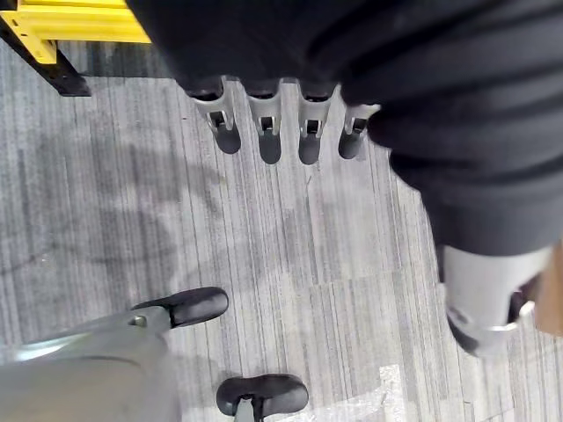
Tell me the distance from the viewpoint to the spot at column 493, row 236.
From where the picture was taken, the spot at column 493, row 236 is about 6.5cm away.
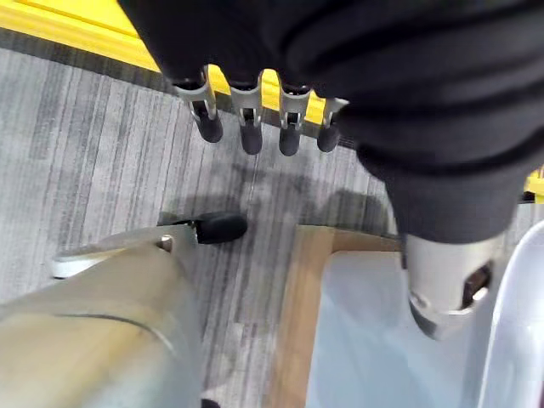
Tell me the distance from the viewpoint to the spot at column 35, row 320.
From where the picture was taken, the spot at column 35, row 320 is about 11.6cm away.
